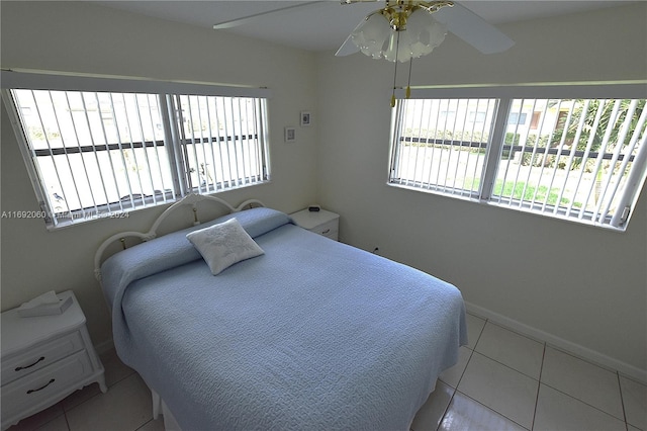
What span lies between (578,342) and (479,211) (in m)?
1.20

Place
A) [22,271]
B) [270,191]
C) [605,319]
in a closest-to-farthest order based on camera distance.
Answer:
[22,271]
[605,319]
[270,191]

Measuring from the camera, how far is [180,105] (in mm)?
2178

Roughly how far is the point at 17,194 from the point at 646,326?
13.2 feet

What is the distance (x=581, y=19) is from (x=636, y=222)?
1300mm

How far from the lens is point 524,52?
1.92 metres

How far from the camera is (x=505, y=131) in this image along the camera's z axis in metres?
2.17

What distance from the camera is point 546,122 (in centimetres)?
202

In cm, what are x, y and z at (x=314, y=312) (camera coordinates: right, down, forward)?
(-5, 53, 158)

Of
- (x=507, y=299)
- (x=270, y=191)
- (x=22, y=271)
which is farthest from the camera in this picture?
(x=270, y=191)

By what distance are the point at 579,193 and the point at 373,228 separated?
1704 millimetres

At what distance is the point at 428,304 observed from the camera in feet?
5.34

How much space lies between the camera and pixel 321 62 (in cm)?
300

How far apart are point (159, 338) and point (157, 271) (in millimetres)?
573

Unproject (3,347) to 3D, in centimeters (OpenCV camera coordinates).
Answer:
(-162, 67, 145)

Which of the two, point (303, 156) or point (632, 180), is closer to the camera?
point (632, 180)

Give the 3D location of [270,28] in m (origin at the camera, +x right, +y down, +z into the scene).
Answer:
(-0.41, -1.43, 2.18)

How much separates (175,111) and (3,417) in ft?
6.66

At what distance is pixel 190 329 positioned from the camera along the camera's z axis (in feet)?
4.69

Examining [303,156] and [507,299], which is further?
[303,156]

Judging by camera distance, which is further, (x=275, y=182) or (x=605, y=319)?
(x=275, y=182)

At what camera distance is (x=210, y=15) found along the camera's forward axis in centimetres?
188

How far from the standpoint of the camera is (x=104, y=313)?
210 centimetres
